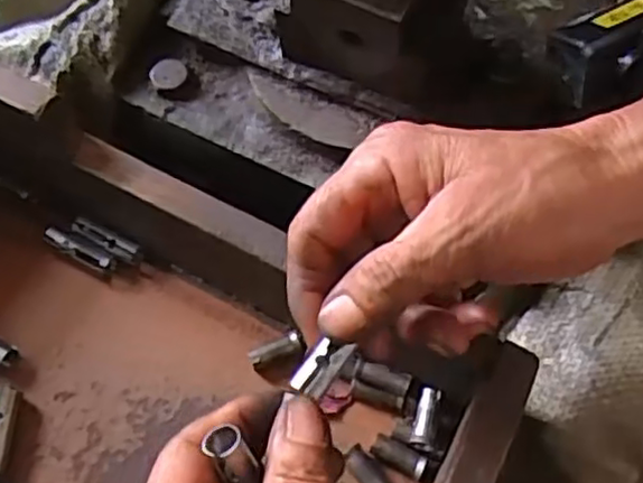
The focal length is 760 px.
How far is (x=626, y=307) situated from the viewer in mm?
354

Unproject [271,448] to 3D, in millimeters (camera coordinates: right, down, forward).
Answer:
(-16, 65, 241)

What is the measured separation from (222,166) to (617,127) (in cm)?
19.2

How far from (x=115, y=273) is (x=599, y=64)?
0.236m

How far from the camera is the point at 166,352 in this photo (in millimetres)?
354

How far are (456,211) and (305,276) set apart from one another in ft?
0.195

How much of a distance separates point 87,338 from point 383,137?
0.590 feet

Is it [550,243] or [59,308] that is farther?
[59,308]

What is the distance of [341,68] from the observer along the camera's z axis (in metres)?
0.355

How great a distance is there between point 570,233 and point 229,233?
5.58 inches

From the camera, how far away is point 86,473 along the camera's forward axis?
32.7 cm

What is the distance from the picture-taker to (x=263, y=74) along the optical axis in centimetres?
37.0

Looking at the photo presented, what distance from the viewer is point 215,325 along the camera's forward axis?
1.191 ft

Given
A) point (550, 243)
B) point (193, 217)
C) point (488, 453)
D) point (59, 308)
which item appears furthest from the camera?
point (59, 308)

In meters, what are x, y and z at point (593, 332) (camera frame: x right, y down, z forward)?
(0.124, 0.041, 0.351)

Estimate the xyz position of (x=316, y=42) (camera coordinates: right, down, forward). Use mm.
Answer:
(-2, -91, 343)

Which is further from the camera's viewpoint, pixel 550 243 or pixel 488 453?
pixel 488 453

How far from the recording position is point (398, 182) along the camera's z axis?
0.259m

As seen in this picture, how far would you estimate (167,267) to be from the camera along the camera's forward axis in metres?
0.374

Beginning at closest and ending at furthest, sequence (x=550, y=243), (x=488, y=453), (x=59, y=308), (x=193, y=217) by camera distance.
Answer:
(x=550, y=243) → (x=488, y=453) → (x=193, y=217) → (x=59, y=308)

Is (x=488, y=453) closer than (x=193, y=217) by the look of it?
Yes

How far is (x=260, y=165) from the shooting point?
0.371 meters

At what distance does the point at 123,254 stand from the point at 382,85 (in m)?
0.148
